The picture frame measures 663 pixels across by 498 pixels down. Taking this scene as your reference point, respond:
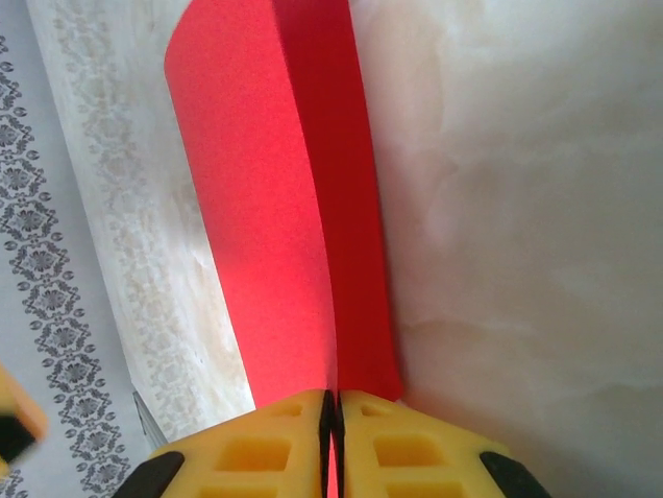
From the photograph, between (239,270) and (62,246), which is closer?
(239,270)

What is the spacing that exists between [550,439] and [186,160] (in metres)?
0.168

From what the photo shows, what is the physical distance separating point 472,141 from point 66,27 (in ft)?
1.368

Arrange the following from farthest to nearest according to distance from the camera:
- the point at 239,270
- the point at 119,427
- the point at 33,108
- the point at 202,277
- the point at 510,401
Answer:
the point at 119,427, the point at 33,108, the point at 202,277, the point at 239,270, the point at 510,401

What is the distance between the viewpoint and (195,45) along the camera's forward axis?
0.386 feet

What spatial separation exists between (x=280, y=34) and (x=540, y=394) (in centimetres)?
7.7

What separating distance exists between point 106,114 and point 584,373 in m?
0.332

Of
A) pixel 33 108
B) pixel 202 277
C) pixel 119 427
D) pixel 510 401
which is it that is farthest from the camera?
pixel 119 427

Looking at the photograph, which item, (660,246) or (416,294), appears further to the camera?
(416,294)

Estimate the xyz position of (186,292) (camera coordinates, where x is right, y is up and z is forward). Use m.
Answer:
(-0.085, -0.026, 0.238)

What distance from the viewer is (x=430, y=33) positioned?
0.225 ft

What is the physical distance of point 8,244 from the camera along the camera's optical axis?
567 millimetres

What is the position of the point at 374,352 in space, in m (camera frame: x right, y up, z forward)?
(0.009, -0.022, 0.088)

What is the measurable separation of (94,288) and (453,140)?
684 millimetres

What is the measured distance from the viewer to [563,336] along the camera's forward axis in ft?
0.205

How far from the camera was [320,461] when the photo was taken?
6.6 cm

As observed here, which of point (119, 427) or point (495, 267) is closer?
point (495, 267)

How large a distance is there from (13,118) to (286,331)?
652 millimetres

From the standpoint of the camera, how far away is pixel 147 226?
277 mm

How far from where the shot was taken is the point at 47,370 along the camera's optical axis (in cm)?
59.9

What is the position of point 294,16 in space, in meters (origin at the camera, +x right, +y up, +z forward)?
(-0.007, 0.042, 0.075)

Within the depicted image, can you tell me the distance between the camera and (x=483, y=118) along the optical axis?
65mm

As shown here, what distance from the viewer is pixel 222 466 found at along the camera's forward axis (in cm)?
6.3
